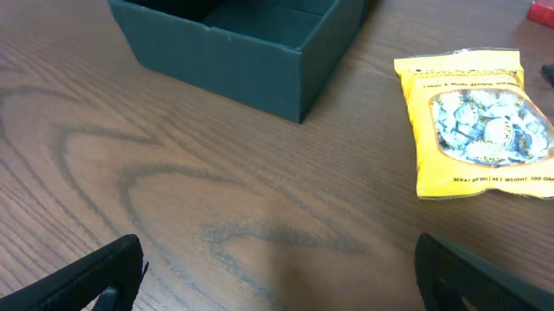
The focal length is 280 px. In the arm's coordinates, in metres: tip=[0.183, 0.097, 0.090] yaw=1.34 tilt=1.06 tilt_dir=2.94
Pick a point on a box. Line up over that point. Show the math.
Box: pixel (256, 50)
Going straight down, the gripper lands at: (284, 304)
Error right in the image: about -0.015 m
Error up in the image: about 0.158 m
Image right, in the arm's axes = (cos(yaw), sin(yaw)) = (cos(1.34), sin(1.34)) = (0.229, 0.973)
Image up, in the arm's axes = (-sin(yaw), cos(yaw)) = (-0.973, 0.229)
Move = error right * image right + error up * image up = -0.015 * (0.229, 0.973) + 0.158 * (-0.973, 0.229) = (-0.157, 0.022) m
Goal = tip + move = (0.183, 0.097) + (-0.157, 0.022) = (0.026, 0.119) m
Distance to move = sqrt((-0.157)^2 + 0.022^2) = 0.159 m
Lined up before moving (within 0.02 m)? 0.159 >= 0.02, so no
